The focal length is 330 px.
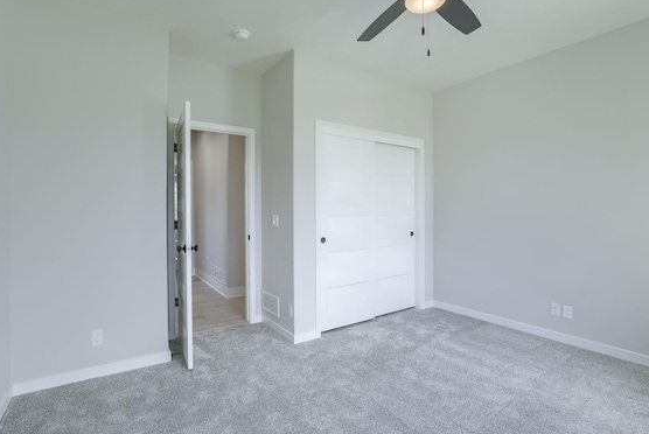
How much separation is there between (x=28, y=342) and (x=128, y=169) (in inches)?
54.6

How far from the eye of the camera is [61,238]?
92.9 inches

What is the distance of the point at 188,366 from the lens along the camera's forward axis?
2601 mm

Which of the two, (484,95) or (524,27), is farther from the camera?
(484,95)

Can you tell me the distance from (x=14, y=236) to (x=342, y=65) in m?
3.16

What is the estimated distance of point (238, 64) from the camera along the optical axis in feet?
11.5

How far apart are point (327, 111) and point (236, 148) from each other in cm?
195

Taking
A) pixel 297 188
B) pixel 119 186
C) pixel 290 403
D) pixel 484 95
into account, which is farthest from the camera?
pixel 484 95

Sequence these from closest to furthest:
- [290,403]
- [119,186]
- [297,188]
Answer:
1. [290,403]
2. [119,186]
3. [297,188]

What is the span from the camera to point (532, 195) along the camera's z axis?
3.40 metres

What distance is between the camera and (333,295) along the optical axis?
3483 millimetres

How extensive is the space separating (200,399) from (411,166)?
344 centimetres

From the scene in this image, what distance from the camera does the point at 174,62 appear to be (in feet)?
10.7

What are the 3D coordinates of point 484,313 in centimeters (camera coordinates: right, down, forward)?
(186, 111, 381)

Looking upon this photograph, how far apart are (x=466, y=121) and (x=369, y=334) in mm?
2745

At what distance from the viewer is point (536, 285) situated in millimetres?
3372

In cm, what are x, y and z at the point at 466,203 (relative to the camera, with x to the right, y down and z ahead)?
(173, -16, 401)

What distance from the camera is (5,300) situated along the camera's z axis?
213 cm

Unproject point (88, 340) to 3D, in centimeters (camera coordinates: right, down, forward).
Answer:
(-178, 92, 245)

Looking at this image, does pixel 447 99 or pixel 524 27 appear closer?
pixel 524 27

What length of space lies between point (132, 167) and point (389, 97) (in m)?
2.85

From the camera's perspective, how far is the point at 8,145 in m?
2.20
